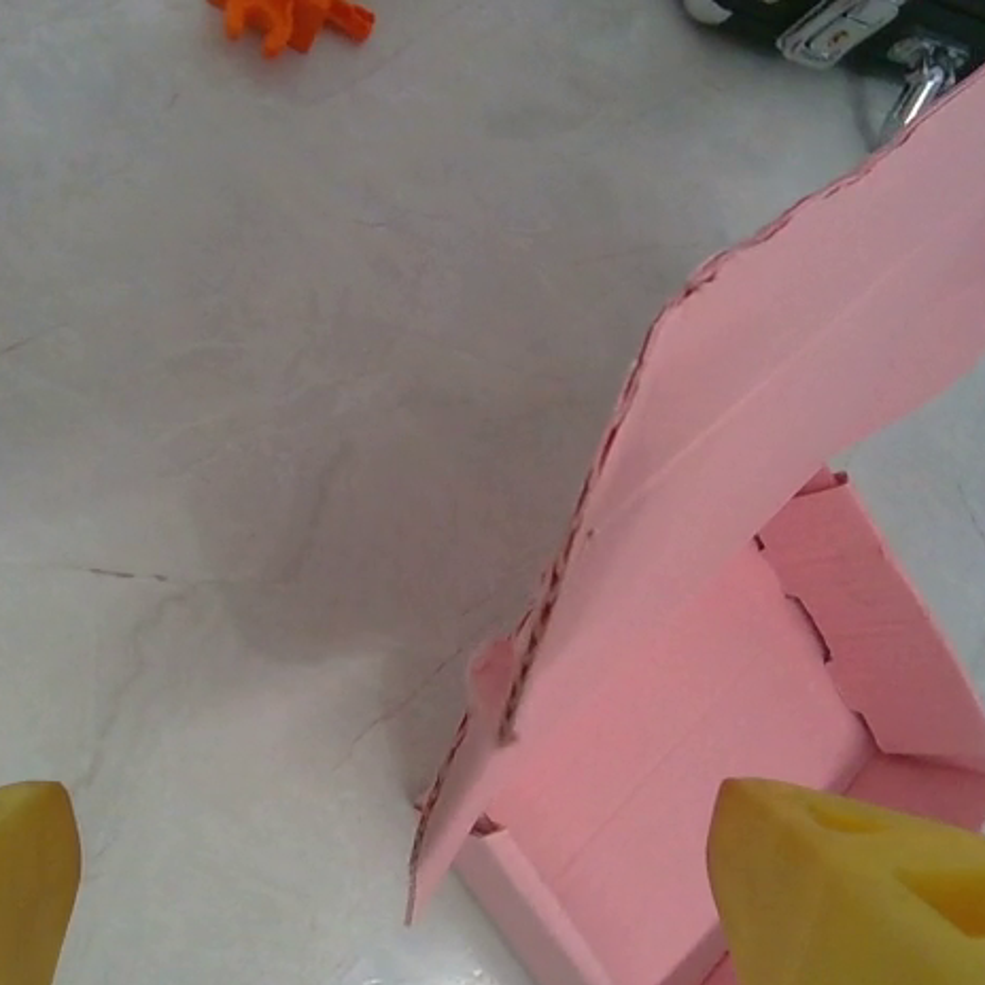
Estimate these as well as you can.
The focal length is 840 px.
Q1. With x increasing rightward, is the step dx from the orange toy brick at pixel (x=291, y=30) to the image centre positive?
A1. yes

Q2. If something struck the orange toy brick at pixel (x=291, y=30) on its right as seen in the photo, would the orange toy brick at pixel (x=291, y=30) move toward the middle or the edge of the frame?
A2. the edge

